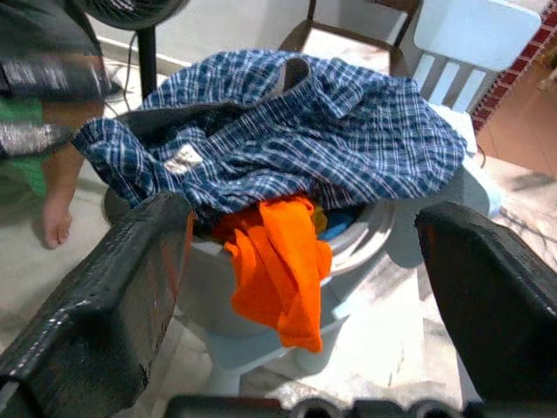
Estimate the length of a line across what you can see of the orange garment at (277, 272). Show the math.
Physical span ≈ 14.0 cm
Opposite edges: (263, 201), (292, 346)
Apparent span = √((292 − 263)² + (346 − 201)²) = 148 px
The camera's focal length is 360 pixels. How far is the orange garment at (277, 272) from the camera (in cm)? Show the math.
Depth = focal length × physical span / apparent span = 360 × 14.0 / 148 = 34.1 cm
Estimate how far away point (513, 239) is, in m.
0.075
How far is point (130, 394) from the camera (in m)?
0.072
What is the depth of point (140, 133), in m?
0.420
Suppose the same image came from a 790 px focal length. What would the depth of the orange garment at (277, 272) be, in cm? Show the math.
Depth = focal length × physical span / apparent span = 790 × 14.0 / 148 = 74.7 cm
